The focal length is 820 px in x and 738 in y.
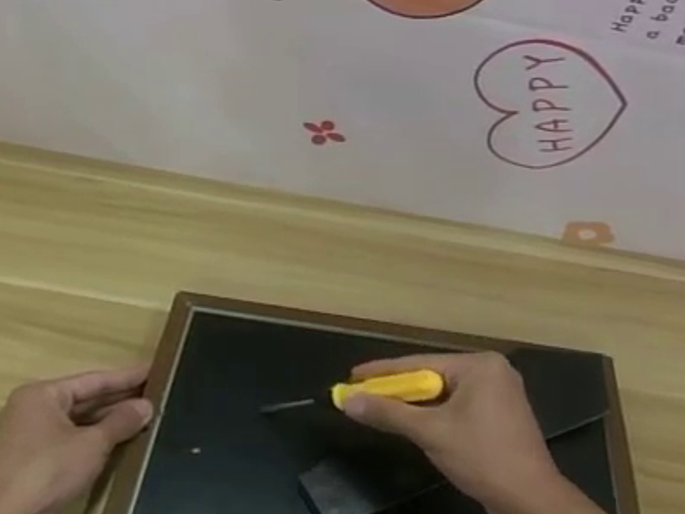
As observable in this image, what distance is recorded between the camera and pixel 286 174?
27.79 inches

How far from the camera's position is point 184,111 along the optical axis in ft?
2.157

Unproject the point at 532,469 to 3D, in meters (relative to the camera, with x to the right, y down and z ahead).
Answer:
(0.097, 0.120, 0.428)

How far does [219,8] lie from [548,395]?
378 mm

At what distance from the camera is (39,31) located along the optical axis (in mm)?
596

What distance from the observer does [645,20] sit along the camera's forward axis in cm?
51.4

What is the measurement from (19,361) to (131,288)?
0.312ft

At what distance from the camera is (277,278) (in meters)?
0.626

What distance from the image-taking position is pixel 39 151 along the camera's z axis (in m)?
0.706

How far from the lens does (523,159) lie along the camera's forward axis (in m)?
0.647

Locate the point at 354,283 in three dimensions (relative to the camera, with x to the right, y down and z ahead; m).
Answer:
(0.009, 0.022, 0.632)

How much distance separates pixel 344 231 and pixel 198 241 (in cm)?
12.1

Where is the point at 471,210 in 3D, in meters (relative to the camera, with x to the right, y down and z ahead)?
(0.112, -0.046, 0.712)

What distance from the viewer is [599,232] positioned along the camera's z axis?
724 mm

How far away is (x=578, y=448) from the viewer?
1.900 ft
